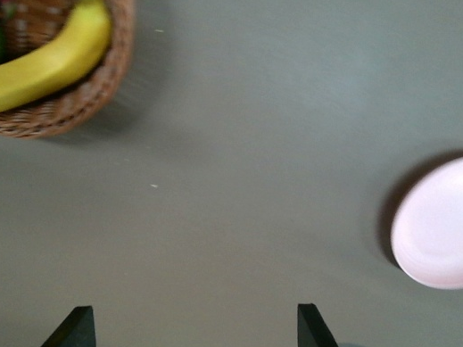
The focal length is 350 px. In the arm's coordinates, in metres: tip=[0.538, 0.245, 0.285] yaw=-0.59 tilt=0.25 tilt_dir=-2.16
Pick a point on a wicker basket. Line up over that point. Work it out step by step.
Wicker basket: at (114, 69)
Where the gripper would land: (207, 151)
Error right in the image ≈ -0.084 m
Error up in the image ≈ 0.102 m
Image right, in the arm's axes = (cos(yaw), sin(yaw)) = (cos(-0.59), sin(-0.59)) = (0.831, -0.556)
Image up, in the arm's axes = (-sin(yaw), cos(yaw)) = (0.556, 0.831)
Move = error right × image right + error up × image up = -0.084 × (0.831, -0.556) + 0.102 × (0.556, 0.831) = (-0.013, 0.131) m
Goal = tip + move = (0.538, 0.245) + (-0.013, 0.131) = (0.525, 0.376) m
Length of the move = √((-0.013)² + 0.131²) = 0.132 m
Lined up to begin with (within 0.02 m)? 0.132 ≥ 0.02, so no
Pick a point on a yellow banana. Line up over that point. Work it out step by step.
Yellow banana: at (30, 69)
Where the gripper would land: (207, 151)
Error right in the image ≈ -0.169 m
Error up in the image ≈ 0.103 m
Image right, in the arm's axes = (cos(yaw), sin(yaw)) = (cos(-0.59), sin(-0.59)) = (0.831, -0.556)
Image up, in the arm's axes = (-sin(yaw), cos(yaw)) = (0.556, 0.831)
Move = error right × image right + error up × image up = -0.169 × (0.831, -0.556) + 0.103 × (0.556, 0.831) = (-0.083, 0.180) m
Goal = tip + move = (0.538, 0.245) + (-0.083, 0.180) = (0.455, 0.425) m
Length of the move = √((-0.083)² + 0.180²) = 0.198 m
Lined up to begin with (within 0.02 m)? 0.198 ≥ 0.02, so no
